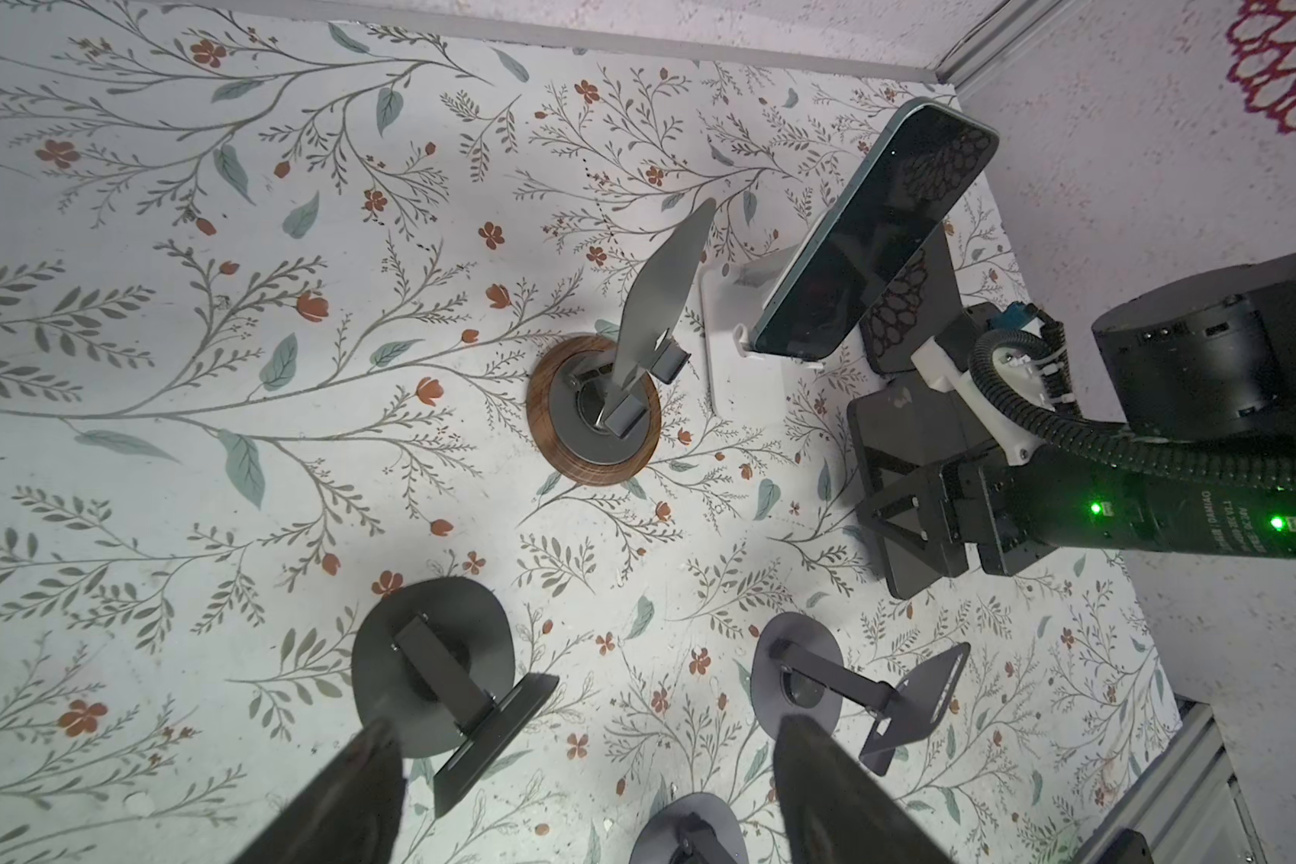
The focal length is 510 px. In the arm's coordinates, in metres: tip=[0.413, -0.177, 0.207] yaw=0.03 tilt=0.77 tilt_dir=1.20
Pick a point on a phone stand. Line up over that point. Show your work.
Phone stand: pixel (433, 662)
Going straight down, the gripper lands at: (455, 640)
Offset right in the image ≈ -0.012 m
Offset up in the image ≈ -0.007 m
Image right, in the arm's axes = (cos(yaw), sin(yaw)) = (cos(0.03), sin(0.03)) = (1.000, 0.030)
Image up, in the arm's axes = (-sin(yaw), cos(yaw)) = (-0.030, 1.000)
Move = offset right · image right + offset up · image up = -0.012 · (1.000, 0.030) + (-0.007) · (-0.030, 1.000) = (-0.012, -0.007) m
New position = tip + move = (0.413, -0.177) + (-0.012, -0.007) = (0.401, -0.184) m
Length of the move = √((-0.012)² + (-0.007)²) = 0.014 m
Lined up before the move (within 0.02 m)? 0.014 < 0.02, so yes
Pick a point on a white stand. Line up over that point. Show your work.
White stand: pixel (749, 376)
Going straight down, the gripper lands at: (455, 640)
Offset right in the image ≈ 0.204 m
Offset up in the image ≈ 0.168 m
Image right, in the arm's axes = (cos(yaw), sin(yaw)) = (cos(0.03), sin(0.03)) = (1.000, 0.030)
Image up, in the arm's axes = (-sin(yaw), cos(yaw)) = (-0.030, 1.000)
Move = offset right · image right + offset up · image up = 0.204 · (1.000, 0.030) + 0.168 · (-0.030, 1.000) = (0.199, 0.174) m
New position = tip + move = (0.413, -0.177) + (0.199, 0.174) = (0.612, -0.003) m
Length of the move = √(0.199² + 0.174²) = 0.264 m
Lined up before the move (within 0.02 m)? 0.264 ≥ 0.02, so no
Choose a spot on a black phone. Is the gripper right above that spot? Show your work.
Black phone: pixel (932, 150)
Going straight down, the gripper lands at: (455, 640)
Offset right in the image ≈ 0.202 m
Offset up in the image ≈ 0.225 m
Image right, in the arm's axes = (cos(yaw), sin(yaw)) = (cos(0.03), sin(0.03)) = (1.000, 0.030)
Image up, in the arm's axes = (-sin(yaw), cos(yaw)) = (-0.030, 1.000)
Move = offset right · image right + offset up · image up = 0.202 · (1.000, 0.030) + 0.225 · (-0.030, 1.000) = (0.195, 0.231) m
New position = tip + move = (0.413, -0.177) + (0.195, 0.231) = (0.608, 0.054) m
Length of the move = √(0.195² + 0.231²) = 0.302 m
Lined up (within 0.02 m)? 0.302 ≥ 0.02, so no
